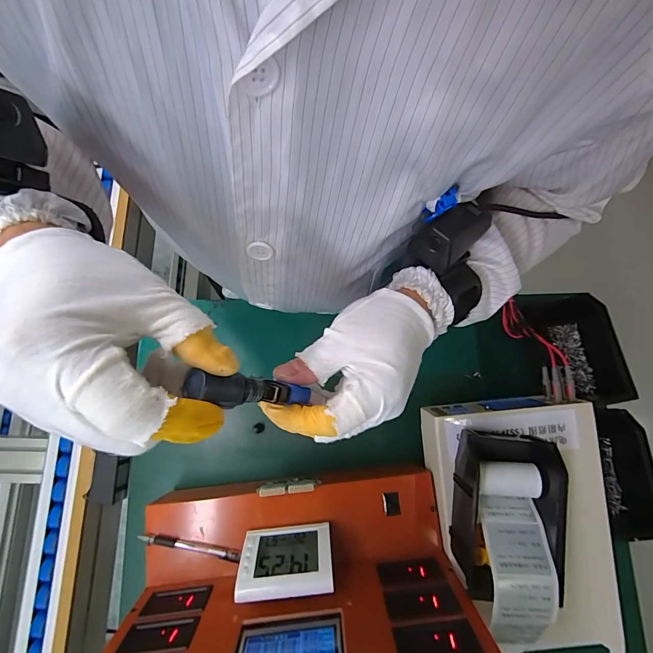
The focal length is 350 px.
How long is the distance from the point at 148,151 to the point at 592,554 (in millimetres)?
661

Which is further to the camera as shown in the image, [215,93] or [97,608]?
[97,608]

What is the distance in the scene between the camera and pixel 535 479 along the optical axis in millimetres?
434

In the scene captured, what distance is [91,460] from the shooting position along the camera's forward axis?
0.556 metres

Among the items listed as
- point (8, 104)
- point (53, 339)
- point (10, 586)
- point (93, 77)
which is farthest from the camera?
point (10, 586)

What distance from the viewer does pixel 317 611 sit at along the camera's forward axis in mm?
407

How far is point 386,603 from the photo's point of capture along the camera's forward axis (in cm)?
40.2

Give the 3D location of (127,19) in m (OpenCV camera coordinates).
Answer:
(-0.091, -0.140, 0.162)

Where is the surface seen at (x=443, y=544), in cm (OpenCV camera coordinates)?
(15.9, 29.8, 48.4)

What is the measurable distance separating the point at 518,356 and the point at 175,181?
580mm

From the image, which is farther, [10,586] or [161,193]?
[10,586]

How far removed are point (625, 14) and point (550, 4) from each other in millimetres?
30

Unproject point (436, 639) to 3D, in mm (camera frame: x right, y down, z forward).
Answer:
(109, 311, 351)

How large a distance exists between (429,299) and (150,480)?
559mm

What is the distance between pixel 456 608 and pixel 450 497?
11.9cm

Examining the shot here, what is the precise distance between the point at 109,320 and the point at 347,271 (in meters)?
0.191

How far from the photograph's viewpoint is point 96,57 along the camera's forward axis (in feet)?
0.574

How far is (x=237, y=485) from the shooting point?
53.7cm

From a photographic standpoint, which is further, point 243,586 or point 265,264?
point 243,586

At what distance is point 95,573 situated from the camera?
577 millimetres

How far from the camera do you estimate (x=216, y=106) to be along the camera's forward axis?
18.5cm

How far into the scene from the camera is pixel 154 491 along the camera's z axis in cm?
58.1

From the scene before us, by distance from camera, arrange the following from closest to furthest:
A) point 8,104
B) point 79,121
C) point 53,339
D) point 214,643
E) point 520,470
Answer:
point 53,339, point 8,104, point 79,121, point 214,643, point 520,470
